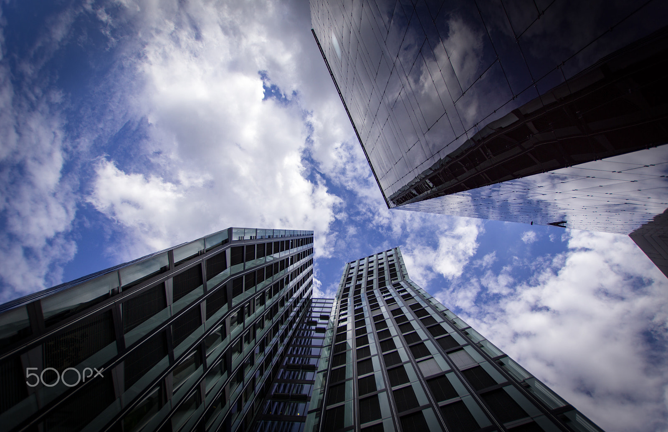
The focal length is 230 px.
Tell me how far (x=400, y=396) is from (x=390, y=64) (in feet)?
75.5

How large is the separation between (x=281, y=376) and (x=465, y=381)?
24.4 m

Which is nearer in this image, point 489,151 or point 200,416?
point 489,151

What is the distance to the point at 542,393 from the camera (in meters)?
13.7

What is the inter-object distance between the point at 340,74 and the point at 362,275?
44.3 meters

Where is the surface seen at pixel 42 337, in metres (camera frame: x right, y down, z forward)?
(-8.72, 3.64, 6.73)

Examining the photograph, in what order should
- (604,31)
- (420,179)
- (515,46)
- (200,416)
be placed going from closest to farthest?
(604,31) → (515,46) → (200,416) → (420,179)

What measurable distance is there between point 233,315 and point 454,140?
65.5 ft

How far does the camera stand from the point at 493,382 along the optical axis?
615 inches

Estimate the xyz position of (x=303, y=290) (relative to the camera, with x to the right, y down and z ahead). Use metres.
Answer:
(-6.33, 15.37, 46.41)

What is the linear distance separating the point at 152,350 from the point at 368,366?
1778cm

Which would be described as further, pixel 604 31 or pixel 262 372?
pixel 262 372

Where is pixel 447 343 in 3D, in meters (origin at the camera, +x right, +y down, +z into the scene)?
(10.77, 12.12, 21.39)

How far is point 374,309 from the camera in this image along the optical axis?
3519 centimetres

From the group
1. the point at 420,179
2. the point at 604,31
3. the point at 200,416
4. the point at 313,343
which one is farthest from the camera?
the point at 313,343

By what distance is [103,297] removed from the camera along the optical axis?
28.3 feet

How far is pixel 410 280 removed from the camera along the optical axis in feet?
145

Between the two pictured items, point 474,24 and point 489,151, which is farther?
point 489,151

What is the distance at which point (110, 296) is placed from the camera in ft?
29.1

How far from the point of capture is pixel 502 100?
8.23m

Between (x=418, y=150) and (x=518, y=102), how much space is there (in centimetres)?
853

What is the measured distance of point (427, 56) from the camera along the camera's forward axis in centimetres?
1082

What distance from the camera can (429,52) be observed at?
1056 centimetres
